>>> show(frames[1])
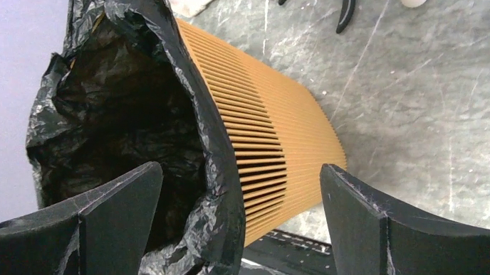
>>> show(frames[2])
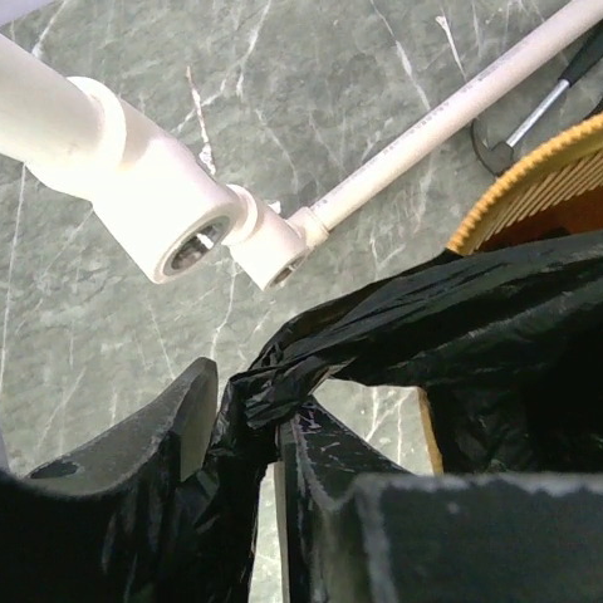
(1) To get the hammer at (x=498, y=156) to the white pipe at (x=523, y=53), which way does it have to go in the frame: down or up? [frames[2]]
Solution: up
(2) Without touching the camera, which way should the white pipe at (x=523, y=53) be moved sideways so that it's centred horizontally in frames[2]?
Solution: left
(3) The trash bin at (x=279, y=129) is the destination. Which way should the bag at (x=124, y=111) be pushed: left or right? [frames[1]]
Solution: right
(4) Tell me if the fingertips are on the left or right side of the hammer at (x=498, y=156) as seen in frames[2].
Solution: left
